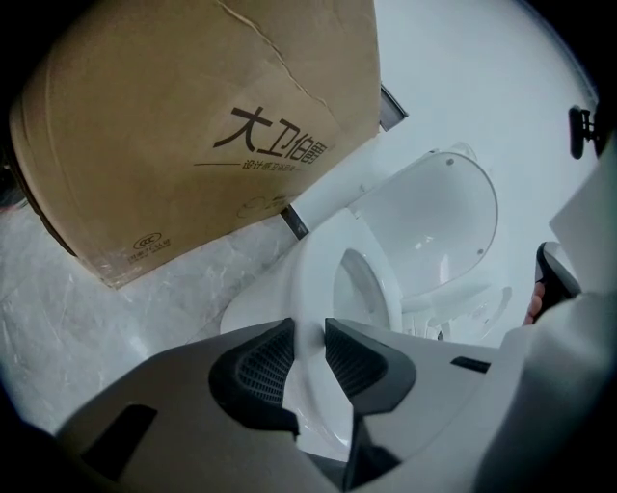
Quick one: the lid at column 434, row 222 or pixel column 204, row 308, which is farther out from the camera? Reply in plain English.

I think pixel column 204, row 308.

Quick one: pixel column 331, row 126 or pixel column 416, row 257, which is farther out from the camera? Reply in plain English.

I think pixel column 416, row 257.

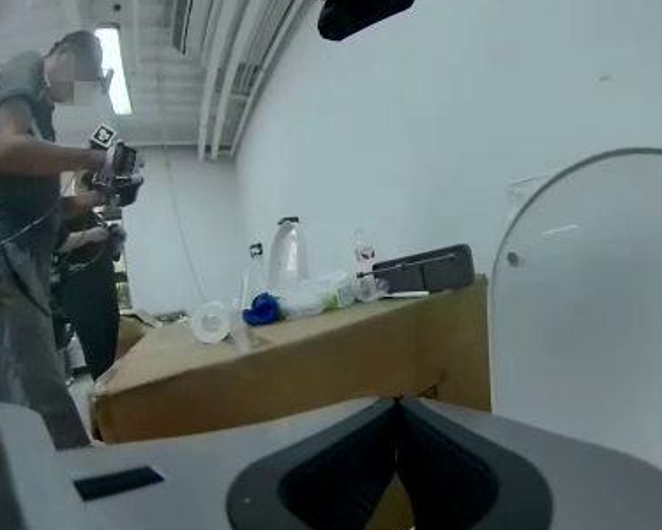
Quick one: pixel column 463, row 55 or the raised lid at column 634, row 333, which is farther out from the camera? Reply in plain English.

I think pixel column 463, row 55.

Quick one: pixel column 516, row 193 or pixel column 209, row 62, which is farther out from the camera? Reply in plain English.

I think pixel column 209, row 62.

